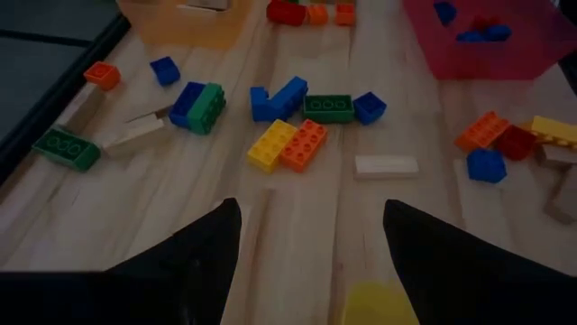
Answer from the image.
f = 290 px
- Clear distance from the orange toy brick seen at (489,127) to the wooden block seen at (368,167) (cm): 7.4
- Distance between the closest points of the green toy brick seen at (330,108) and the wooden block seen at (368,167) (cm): 5.9
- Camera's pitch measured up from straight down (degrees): 34
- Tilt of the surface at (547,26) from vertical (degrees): 3
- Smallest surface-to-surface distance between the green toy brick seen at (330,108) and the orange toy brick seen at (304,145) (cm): 1.2
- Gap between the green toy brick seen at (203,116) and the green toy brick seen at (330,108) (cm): 10.5
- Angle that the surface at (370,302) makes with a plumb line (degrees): 89
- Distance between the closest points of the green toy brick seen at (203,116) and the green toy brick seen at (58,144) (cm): 10.9
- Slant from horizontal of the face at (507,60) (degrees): 87
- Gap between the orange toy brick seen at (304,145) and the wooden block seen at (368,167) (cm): 4.2
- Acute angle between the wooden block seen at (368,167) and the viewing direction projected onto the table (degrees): 90
